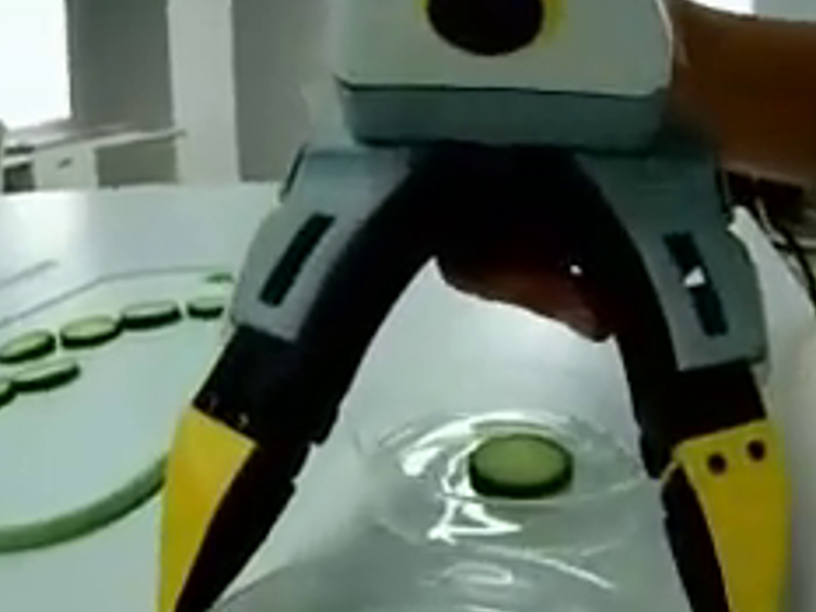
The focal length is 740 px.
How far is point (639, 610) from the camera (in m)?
0.172
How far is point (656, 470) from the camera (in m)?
0.150
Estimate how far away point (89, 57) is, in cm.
403.1
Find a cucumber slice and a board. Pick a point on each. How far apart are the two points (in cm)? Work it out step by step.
Cucumber slice: pixel (513, 466), depth ≈ 22.9 cm
Board: pixel (43, 470), depth ≈ 22.6 cm
Gap in the image plane ≈ 15.5 cm
Depth gap = 22.9 − 22.6 = 0.3 cm
Total distance = √(gap in the image plane² + depth gap²) = √(15.5² + 0.3²) = 15.5 cm
